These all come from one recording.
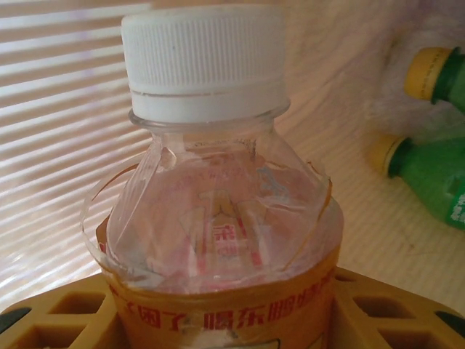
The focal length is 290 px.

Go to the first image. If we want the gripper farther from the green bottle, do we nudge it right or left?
left

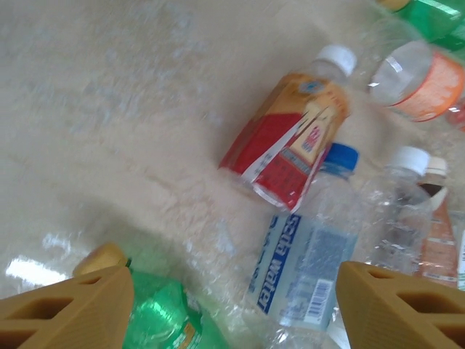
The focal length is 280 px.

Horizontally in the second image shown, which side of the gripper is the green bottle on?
right

